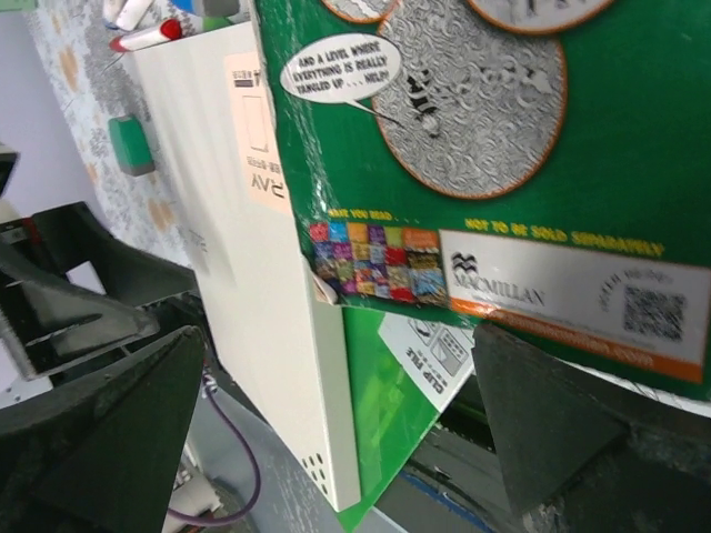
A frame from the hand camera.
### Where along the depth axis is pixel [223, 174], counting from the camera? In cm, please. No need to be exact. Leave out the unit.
31

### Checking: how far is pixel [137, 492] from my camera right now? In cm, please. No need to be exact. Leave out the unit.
10

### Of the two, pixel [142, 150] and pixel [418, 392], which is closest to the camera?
pixel [418, 392]

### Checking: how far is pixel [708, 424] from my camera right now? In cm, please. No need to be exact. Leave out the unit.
7

